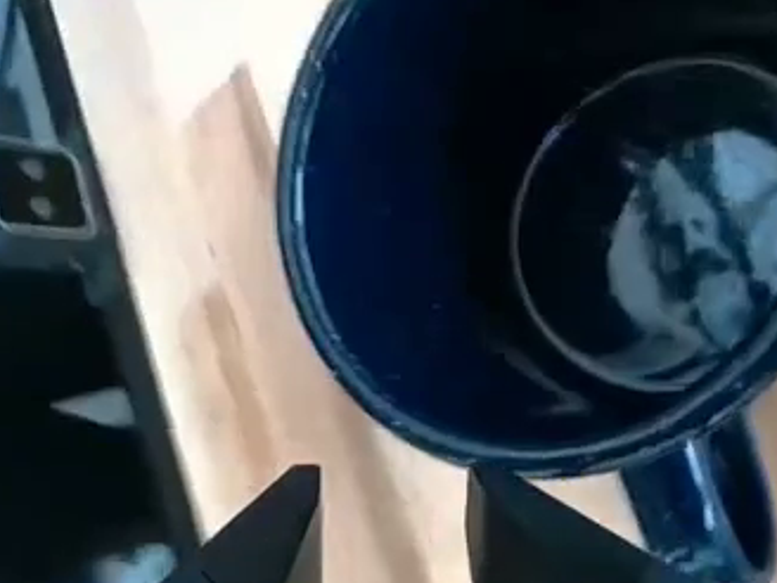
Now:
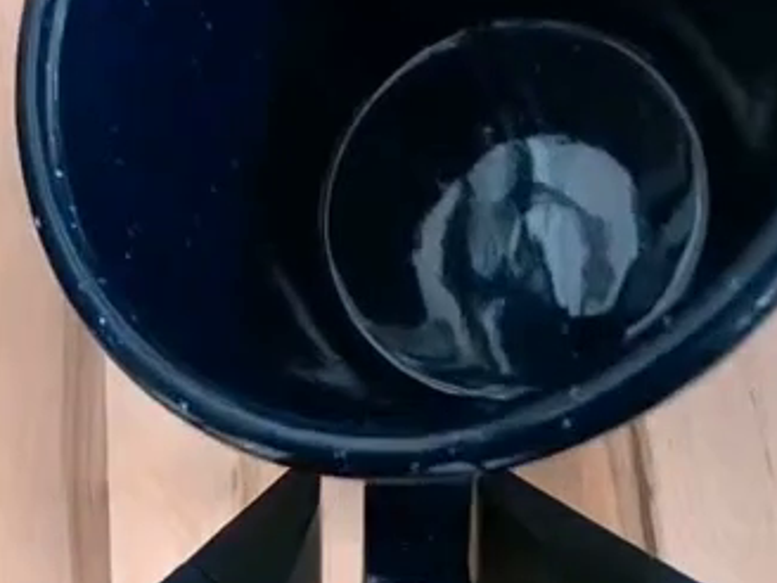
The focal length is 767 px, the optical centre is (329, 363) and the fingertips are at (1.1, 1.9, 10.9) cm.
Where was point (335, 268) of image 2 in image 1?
[548, 330]
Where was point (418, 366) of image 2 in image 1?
[634, 377]
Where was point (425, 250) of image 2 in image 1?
[620, 278]
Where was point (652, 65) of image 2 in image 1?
[739, 61]
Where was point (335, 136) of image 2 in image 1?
[503, 226]
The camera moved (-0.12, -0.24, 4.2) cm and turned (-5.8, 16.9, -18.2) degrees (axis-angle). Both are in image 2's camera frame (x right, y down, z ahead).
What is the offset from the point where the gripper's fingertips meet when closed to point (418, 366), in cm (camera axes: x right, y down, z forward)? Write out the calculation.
Match in image 1: (634, 377)
Lens distortion: small, but the shift is too small to rely on once the turn is undone
Depth by eye ≈ 15.0 cm
Right of the camera = (x - centre x) * depth / focal length = (418 - 329) * 15.0 / 767 = 1.7 cm
Down from the camera = (y - centre y) * depth / focal length = (366 - 363) * 15.0 / 767 = 0.1 cm
Offset = (right, down, depth) - fingertips = (1.7, 0.1, 15.0) - (1.1, 1.9, 10.9) = (0.6, -1.8, 4.1) cm
Would the fingertips close on that exact spot? no
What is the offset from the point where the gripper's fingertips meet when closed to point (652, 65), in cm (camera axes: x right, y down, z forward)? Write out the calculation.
Match in image 1: (739, 61)
Lens distortion: small
Without the rotation = (739, 61) rotated by (5.8, -16.9, 18.2) degrees = (569, 110)
Parallax in x = 569 - 652 = -83 px
Pixels from centre = 569 - 329 = 240 px
Depth = (focal length * move right - pixels from centre * move ahead) / parallax = (767 * (-0.12) - 240 * 4.2) / (-83) = (-92.04 - 1008) / (-83) = -1100.04 / (-83) = 13.3 cm
Right of the camera = (x - centre x) * depth / focal length = (652 - 329) * 13.3 / 767 = 5.6 cm
Down from the camera = (y - centre y) * depth / focal length = (65 - 363) * 13.3 / 767 = -5.2 cm
Offset = (right, down, depth) - fingertips = (5.6, -5.2, 13.3) - (1.1, 1.9, 10.9) = (4.5, -7.1, 2.4) cm
Would the fingertips close on that exact spot? no
